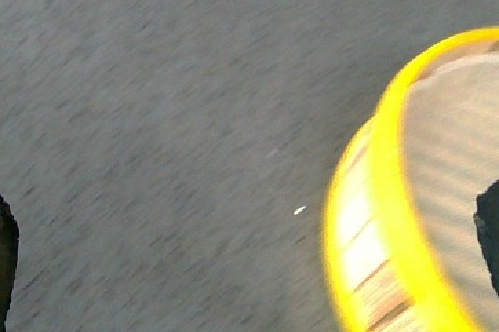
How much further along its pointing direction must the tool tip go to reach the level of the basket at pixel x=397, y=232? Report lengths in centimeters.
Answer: In the gripper's forward direction, the gap from the tips to the basket at pixel x=397, y=232 measures 6.9 cm.
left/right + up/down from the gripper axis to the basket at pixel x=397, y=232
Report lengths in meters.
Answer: In the gripper frame, pointing the fingers straight at the basket at pixel x=397, y=232 calls for a shift of 0.065 m to the right and 0.073 m down.
